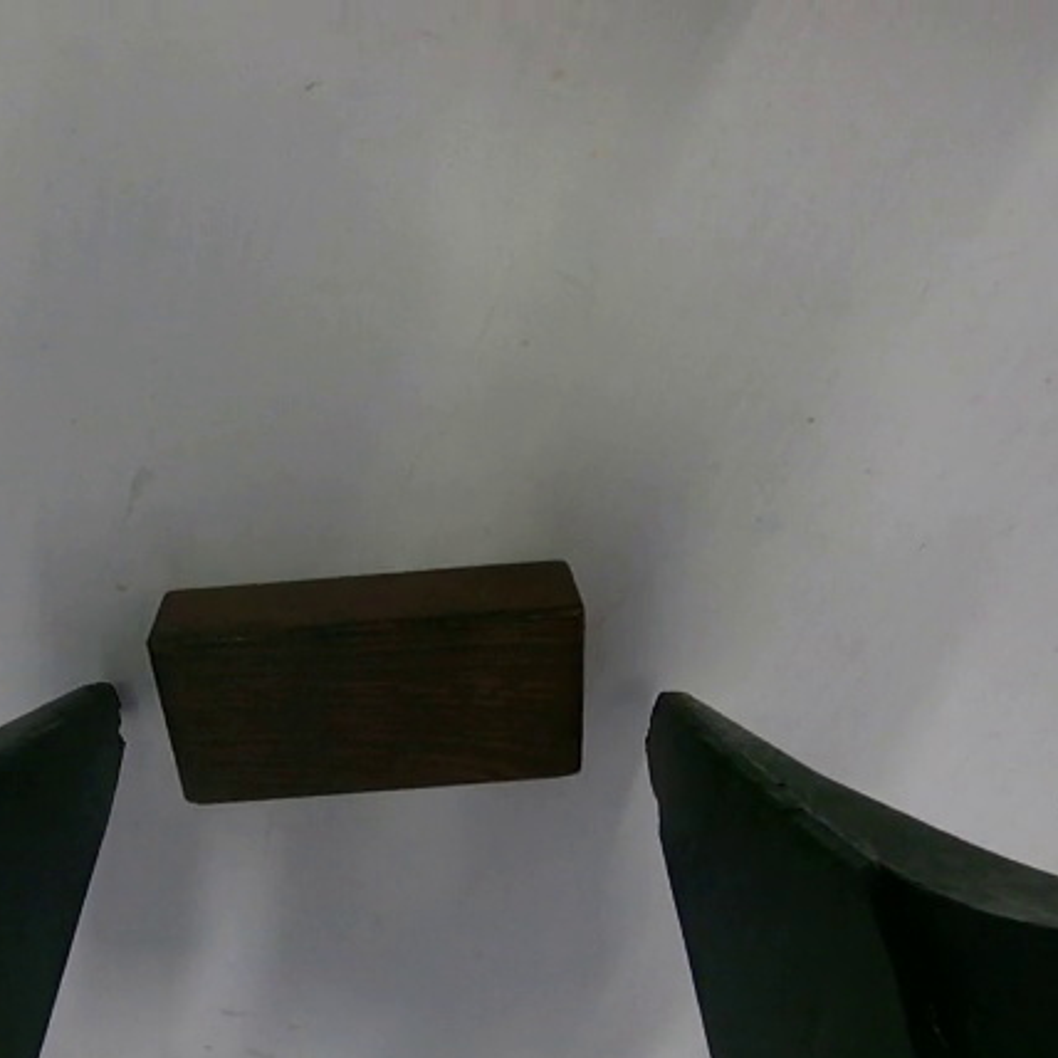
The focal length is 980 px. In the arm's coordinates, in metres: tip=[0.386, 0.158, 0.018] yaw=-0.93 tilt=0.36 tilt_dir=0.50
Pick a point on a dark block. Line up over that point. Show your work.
Dark block: at (391, 681)
Where the gripper would land: (380, 708)
Error right in the image ~ 0.002 m
Error up in the image ~ 0.011 m
Image right, in the arm's axes = (cos(yaw), sin(yaw)) = (cos(-0.93), sin(-0.93)) = (0.598, -0.802)
Image up, in the arm's axes = (-sin(yaw), cos(yaw)) = (0.802, 0.598)
Move = error right * image right + error up * image up = 0.002 * (0.598, -0.802) + 0.011 * (0.802, 0.598) = (0.010, 0.005) m
Target = tip + move = (0.386, 0.158) + (0.010, 0.005) = (0.396, 0.163) m
Length of the move = sqrt(0.010**2 + 0.005**2) = 0.011 m
Lined up already (within 0.02 m)? 0.011 < 0.02, so yes
